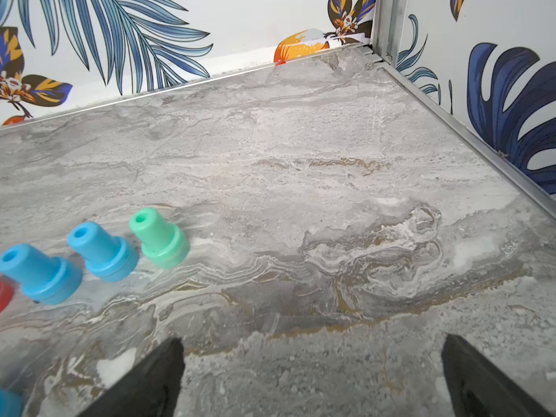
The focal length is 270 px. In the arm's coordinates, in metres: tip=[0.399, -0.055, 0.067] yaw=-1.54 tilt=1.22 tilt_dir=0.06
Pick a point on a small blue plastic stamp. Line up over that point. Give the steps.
Small blue plastic stamp: at (111, 256)
Spot straight below the gripper: (323, 388)
Offset right in the image ≈ -0.137 m
Offset up in the image ≈ 0.065 m
Image right, in the arm's axes = (cos(yaw), sin(yaw)) = (cos(-1.54), sin(-1.54)) = (0.031, -1.000)
Image up, in the arm's axes = (-sin(yaw), cos(yaw)) = (1.000, 0.031)
Move = offset right · image right + offset up · image up = -0.137 · (0.031, -1.000) + 0.065 · (1.000, 0.031) = (0.061, 0.139) m
New position = tip + move = (0.399, -0.055) + (0.061, 0.139) = (0.460, 0.084) m
Length of the move = √(0.061² + 0.139²) = 0.152 m
Lined up already (within 0.02 m)? 0.152 ≥ 0.02, so no
